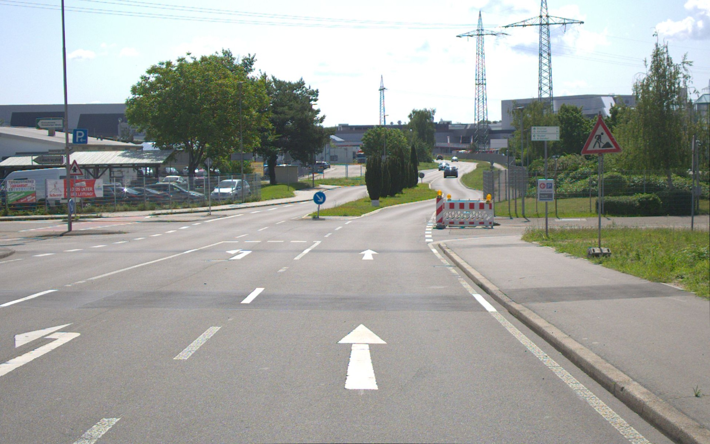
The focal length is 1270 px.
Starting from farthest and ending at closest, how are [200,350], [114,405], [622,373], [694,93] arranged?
[694,93] → [200,350] → [622,373] → [114,405]

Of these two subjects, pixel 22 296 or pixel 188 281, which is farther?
pixel 188 281

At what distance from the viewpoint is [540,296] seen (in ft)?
58.9

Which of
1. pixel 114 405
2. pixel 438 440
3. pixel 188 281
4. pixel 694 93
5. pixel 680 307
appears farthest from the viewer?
pixel 694 93

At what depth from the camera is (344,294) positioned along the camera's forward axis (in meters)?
19.5

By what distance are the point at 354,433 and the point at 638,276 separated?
1336cm

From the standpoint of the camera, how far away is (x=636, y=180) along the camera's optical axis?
196 ft

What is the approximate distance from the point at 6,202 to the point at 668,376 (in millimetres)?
59485

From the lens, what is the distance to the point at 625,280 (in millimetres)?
20154

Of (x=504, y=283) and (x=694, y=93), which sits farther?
(x=694, y=93)

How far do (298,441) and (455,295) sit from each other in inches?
465

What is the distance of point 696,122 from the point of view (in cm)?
6151

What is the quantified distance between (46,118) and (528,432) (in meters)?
44.0

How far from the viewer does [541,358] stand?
12163 millimetres

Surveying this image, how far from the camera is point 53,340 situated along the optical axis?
43.5 ft

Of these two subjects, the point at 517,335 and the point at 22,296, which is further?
the point at 22,296

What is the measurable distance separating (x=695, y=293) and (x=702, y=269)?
4.56m

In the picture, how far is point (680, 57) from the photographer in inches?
2464

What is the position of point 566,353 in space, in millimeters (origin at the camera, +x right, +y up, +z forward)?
(2118, -1335, 12528)

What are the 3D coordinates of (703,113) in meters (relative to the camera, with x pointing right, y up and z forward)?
(16.99, 4.98, 61.40)

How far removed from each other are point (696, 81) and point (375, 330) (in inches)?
2008

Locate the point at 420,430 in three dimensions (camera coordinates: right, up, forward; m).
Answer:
(0.44, -1.39, 8.35)

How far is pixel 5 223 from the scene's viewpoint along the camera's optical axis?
5752 centimetres
